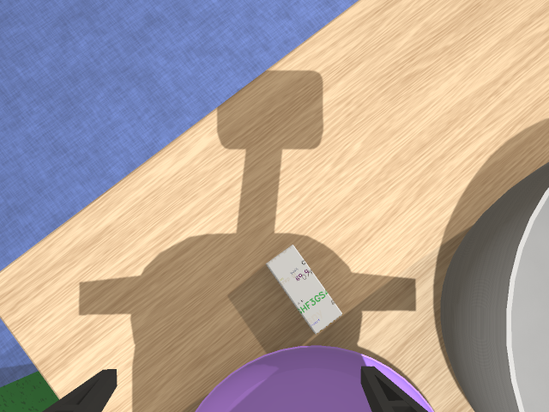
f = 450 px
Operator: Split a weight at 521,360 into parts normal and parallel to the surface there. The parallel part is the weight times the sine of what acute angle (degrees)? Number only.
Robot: 0
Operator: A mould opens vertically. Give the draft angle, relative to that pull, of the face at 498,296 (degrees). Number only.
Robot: 1
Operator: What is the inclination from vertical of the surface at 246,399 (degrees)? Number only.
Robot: 90
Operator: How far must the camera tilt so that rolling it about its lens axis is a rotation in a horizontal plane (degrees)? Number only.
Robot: 9
